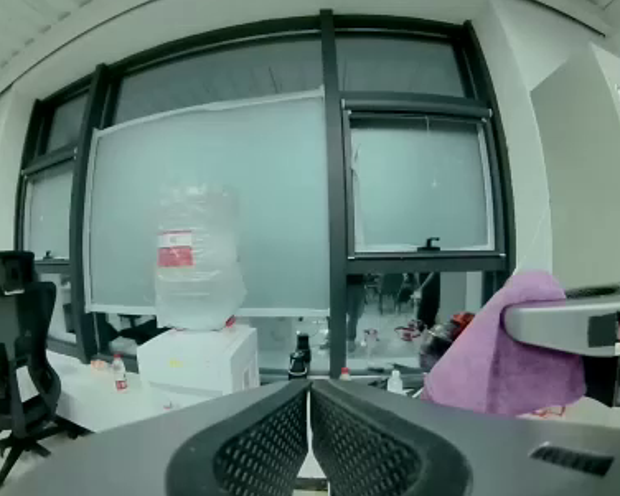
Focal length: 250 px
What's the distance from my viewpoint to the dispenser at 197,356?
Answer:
57.2 centimeters
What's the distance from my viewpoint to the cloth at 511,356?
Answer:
13.2 centimeters
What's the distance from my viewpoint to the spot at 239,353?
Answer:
66.4 centimeters
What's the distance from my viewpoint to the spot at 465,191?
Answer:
118.7 centimeters
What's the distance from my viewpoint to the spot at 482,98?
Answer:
117.5 centimeters
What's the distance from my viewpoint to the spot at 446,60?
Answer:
127.0 centimeters
